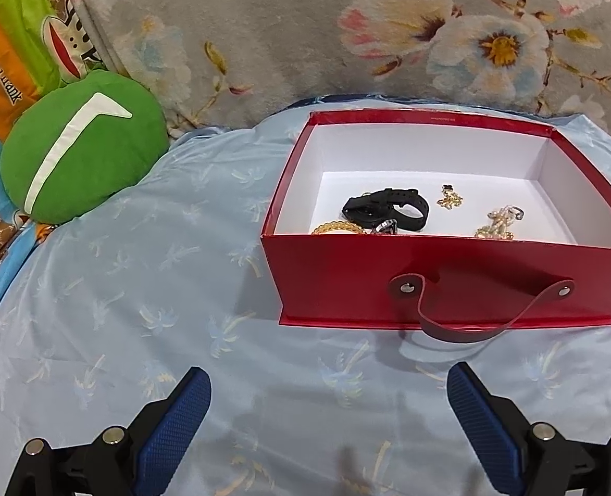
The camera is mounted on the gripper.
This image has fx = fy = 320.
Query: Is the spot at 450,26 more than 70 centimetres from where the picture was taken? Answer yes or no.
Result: no
